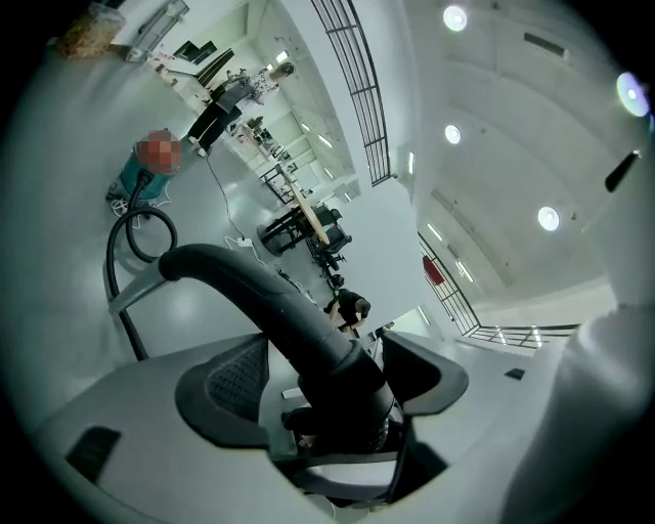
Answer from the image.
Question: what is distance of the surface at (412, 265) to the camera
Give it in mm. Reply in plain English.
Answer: The distance between the lens and the surface at (412, 265) is 4017 mm.

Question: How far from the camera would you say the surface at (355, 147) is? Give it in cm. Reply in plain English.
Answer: The distance from the camera to the surface at (355, 147) is 378.4 cm.

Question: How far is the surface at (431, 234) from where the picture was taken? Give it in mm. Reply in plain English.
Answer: From where the picture was taken, the surface at (431, 234) is about 8072 mm away.

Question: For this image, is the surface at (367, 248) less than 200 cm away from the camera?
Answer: No.

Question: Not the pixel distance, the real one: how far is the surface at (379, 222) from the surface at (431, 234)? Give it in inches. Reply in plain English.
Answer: The estimated distance from the surface at (431, 234) to the surface at (379, 222) is 223.3 in.

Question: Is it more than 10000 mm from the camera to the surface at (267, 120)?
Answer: No.

